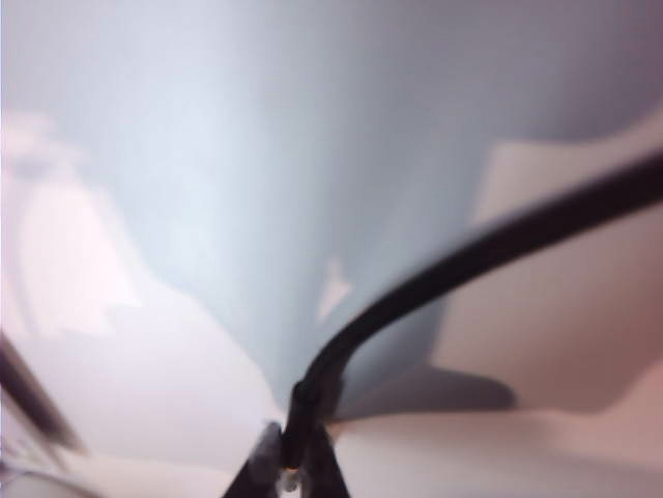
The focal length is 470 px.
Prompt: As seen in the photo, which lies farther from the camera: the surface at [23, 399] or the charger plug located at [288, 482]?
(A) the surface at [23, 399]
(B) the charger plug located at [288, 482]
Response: A

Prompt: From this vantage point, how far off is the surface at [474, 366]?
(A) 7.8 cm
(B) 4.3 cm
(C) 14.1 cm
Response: A

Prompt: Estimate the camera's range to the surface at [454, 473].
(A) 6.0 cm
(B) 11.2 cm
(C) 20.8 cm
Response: B

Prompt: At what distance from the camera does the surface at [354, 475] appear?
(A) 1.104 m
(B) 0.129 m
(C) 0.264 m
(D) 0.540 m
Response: B

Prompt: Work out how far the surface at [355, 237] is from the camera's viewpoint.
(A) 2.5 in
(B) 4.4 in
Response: A

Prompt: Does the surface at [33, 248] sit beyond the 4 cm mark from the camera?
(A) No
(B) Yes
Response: B

